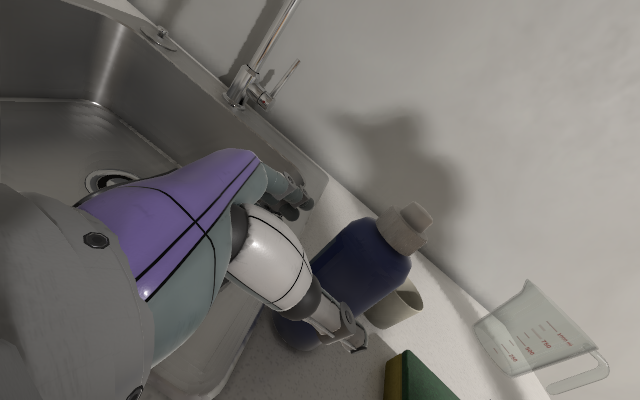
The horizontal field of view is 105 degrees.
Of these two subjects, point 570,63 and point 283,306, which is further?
point 570,63

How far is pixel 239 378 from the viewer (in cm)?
16.7

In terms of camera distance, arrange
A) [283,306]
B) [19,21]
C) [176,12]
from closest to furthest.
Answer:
[283,306] < [19,21] < [176,12]

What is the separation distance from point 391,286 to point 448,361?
0.950ft

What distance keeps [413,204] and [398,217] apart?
1.5 centimetres

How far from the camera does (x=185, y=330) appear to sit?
62 millimetres

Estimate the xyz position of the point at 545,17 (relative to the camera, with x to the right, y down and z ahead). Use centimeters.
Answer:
(41.2, -33.3, 45.1)

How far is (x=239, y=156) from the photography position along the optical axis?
11.5 centimetres

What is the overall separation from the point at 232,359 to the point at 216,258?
140mm

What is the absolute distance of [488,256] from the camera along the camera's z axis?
0.631 m

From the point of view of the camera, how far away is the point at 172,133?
52.3 centimetres

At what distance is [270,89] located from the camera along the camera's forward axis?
1.906 feet

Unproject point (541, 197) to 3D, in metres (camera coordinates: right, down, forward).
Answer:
(0.502, -0.006, 0.560)

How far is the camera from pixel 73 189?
35.9 centimetres

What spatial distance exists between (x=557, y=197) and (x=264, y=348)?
691 mm

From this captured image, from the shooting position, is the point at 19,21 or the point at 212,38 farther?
the point at 212,38

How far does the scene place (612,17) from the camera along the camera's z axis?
17.16 inches

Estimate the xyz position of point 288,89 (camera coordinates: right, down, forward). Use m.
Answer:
(-0.073, -0.257, 0.574)

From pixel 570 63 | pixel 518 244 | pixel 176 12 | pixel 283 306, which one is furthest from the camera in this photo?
pixel 518 244

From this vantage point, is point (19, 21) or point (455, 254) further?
point (455, 254)

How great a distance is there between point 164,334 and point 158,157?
0.570 metres

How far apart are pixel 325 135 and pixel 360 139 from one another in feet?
0.277

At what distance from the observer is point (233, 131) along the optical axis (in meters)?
0.504
